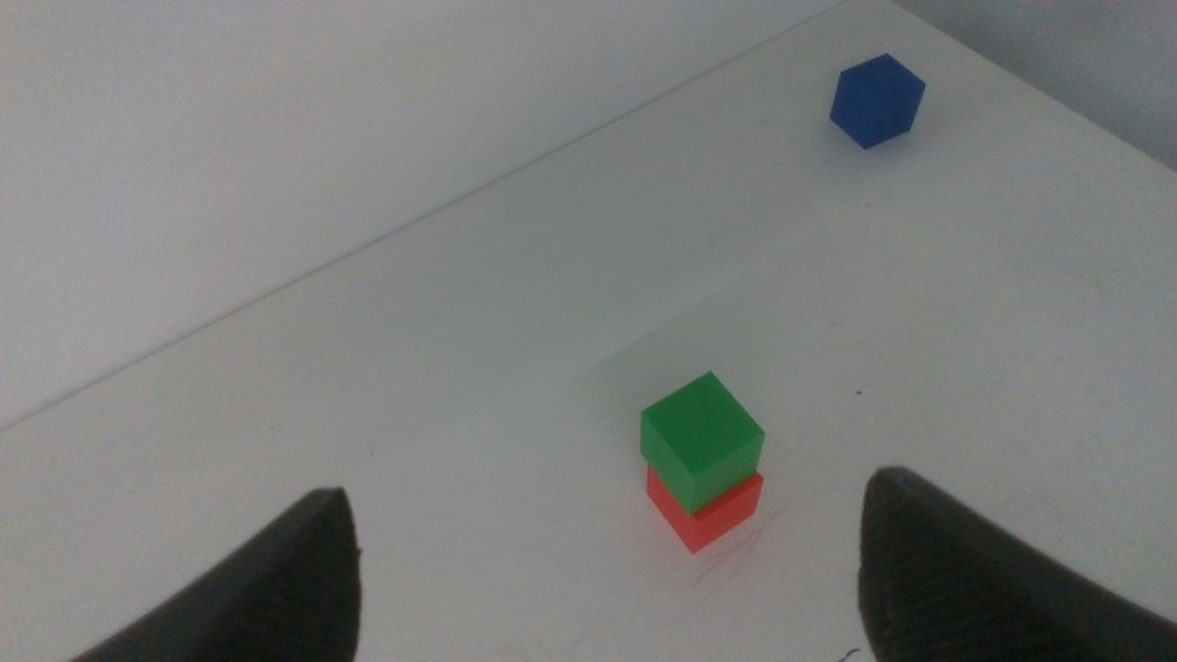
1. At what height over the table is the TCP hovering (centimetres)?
39.6 cm
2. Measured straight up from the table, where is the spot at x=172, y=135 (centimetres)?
17.6 cm
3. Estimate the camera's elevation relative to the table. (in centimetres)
50.8 cm
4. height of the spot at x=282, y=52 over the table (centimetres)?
20.1 cm
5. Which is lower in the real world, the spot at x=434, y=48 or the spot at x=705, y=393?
the spot at x=705, y=393
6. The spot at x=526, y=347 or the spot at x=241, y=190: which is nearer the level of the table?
the spot at x=526, y=347
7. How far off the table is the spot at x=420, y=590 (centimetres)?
0.0 cm
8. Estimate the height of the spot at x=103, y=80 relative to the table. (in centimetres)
22.9 cm
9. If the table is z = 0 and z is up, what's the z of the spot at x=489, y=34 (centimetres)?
15.3 cm
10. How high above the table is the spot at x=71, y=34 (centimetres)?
26.1 cm
